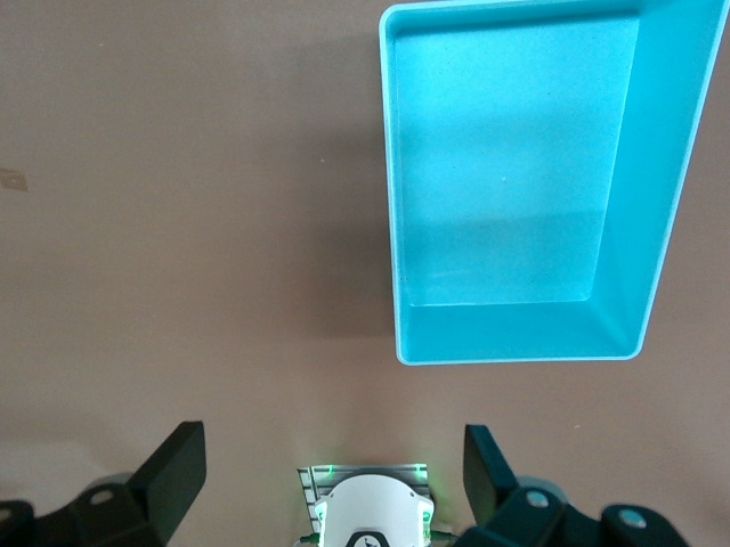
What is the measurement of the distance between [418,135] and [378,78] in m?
0.067

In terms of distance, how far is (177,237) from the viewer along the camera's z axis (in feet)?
1.686

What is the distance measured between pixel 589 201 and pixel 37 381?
2.506 ft

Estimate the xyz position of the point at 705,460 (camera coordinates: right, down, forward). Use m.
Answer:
(0.481, 0.265, 0.624)

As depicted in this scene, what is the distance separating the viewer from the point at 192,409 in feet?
2.086

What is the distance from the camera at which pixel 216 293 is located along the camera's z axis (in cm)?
54.5

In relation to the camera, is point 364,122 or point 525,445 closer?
point 364,122

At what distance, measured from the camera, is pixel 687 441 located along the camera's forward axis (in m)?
0.609

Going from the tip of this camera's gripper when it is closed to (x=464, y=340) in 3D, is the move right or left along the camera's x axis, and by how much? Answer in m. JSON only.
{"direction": "right", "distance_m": 0.114}

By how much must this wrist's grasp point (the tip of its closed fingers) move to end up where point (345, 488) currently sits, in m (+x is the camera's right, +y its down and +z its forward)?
(-0.023, 0.258, 0.490)

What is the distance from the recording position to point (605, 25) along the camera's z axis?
0.392 metres

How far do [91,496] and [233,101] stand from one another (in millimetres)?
413

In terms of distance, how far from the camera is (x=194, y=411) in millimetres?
637

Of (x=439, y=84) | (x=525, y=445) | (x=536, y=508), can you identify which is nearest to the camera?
(x=536, y=508)

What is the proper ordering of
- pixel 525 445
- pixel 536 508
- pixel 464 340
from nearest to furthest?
pixel 536 508, pixel 464 340, pixel 525 445

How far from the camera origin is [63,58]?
1.423 ft

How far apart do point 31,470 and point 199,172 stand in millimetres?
613

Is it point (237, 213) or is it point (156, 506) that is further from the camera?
point (237, 213)

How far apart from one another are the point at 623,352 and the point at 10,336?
75.5 cm

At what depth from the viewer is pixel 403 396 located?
60.2 centimetres

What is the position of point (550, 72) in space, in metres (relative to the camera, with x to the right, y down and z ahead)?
(0.172, -0.191, 0.412)

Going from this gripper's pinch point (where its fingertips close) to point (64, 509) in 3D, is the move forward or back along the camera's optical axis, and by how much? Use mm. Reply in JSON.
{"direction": "back", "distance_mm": 58}

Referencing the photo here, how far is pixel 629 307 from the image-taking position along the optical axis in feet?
1.427

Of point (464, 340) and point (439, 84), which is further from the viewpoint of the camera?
point (464, 340)

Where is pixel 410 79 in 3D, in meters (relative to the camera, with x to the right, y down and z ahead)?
(0.041, -0.189, 0.423)

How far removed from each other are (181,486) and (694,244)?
1.813 ft

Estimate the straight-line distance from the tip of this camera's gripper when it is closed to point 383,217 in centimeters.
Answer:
34.9
